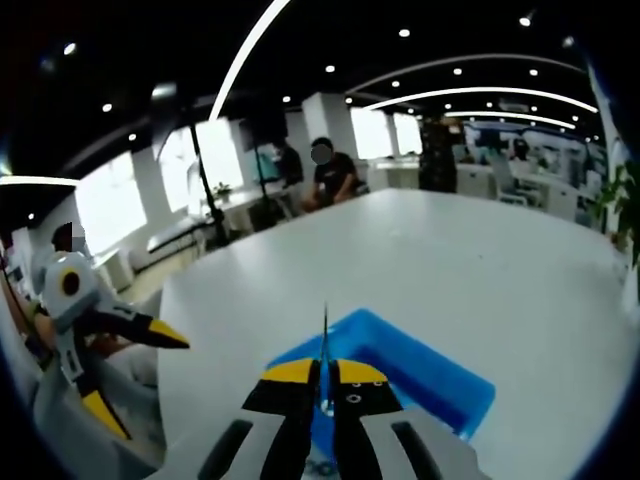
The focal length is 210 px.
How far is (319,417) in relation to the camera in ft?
0.525

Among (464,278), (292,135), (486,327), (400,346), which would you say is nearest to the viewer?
(400,346)

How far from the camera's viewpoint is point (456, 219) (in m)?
0.553

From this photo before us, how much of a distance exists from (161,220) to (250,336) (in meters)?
4.267

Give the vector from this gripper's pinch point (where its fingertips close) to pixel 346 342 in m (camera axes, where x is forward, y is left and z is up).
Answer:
(0.094, -0.022, -0.034)

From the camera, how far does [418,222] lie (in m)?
0.583

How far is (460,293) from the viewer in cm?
27.9

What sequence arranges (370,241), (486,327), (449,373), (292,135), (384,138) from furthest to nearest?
1. (384,138)
2. (292,135)
3. (370,241)
4. (486,327)
5. (449,373)

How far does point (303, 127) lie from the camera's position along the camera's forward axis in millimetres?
4025

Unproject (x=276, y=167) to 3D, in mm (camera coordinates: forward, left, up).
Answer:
(1776, 418, 802)

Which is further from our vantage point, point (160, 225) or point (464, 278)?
point (160, 225)

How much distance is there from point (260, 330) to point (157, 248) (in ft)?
1.868

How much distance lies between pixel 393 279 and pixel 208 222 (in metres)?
0.684

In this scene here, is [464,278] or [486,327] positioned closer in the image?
[486,327]

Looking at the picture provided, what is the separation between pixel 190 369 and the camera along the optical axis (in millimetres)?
231

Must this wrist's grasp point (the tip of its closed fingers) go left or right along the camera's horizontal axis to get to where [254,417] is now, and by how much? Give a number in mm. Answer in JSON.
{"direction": "left", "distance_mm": 26}

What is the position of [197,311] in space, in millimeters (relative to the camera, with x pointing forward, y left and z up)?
(367, 254, -113)

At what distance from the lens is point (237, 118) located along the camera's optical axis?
333.7cm

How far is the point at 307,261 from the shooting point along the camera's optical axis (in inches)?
18.97

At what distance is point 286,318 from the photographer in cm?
31.5

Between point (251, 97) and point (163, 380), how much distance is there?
14.322 ft

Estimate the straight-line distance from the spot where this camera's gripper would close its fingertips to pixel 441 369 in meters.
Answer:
0.107

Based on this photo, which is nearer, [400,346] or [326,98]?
[400,346]

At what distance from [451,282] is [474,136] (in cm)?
548.2

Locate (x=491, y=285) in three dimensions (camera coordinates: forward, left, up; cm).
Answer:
(27.1, -28.4, -5.0)

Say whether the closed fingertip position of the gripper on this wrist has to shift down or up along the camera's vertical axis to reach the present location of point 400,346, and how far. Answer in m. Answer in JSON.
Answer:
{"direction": "down", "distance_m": 0.027}

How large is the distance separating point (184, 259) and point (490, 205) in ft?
13.092
